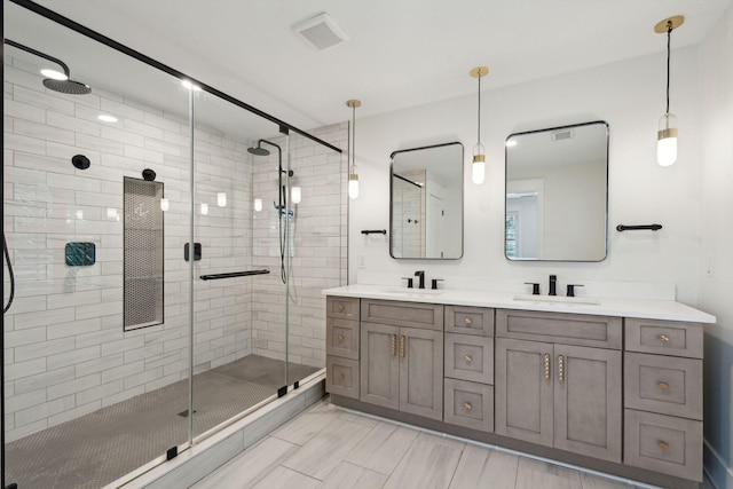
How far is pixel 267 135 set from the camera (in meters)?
2.66

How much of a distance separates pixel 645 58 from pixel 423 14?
1.58m

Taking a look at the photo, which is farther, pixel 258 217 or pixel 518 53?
pixel 258 217

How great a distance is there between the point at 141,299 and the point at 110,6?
1.60 metres

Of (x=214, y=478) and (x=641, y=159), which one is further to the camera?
(x=641, y=159)

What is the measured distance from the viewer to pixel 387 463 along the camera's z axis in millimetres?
2049

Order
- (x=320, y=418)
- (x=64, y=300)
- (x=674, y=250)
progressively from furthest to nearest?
(x=320, y=418)
(x=674, y=250)
(x=64, y=300)

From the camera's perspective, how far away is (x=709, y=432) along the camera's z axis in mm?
1954

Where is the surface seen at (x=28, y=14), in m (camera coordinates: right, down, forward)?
(-1.41, -0.96, 1.41)

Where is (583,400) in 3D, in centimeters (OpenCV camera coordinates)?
(122, 88, 191)

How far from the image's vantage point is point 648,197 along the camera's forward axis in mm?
2234

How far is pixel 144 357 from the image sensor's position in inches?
82.1

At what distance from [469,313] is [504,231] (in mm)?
808

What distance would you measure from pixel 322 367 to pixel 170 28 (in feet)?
9.21

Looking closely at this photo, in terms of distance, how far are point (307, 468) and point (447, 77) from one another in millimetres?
2781

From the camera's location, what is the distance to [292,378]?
2.85 m

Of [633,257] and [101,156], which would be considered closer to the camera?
[101,156]

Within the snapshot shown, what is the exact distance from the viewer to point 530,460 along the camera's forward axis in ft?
6.74

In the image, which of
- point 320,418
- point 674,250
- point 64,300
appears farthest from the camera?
point 320,418

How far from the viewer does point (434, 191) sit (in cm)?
293

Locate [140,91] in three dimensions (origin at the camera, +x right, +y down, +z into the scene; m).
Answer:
(-1.26, -0.86, 1.89)

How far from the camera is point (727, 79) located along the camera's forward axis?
1.79 m

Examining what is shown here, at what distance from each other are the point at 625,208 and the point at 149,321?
3180mm
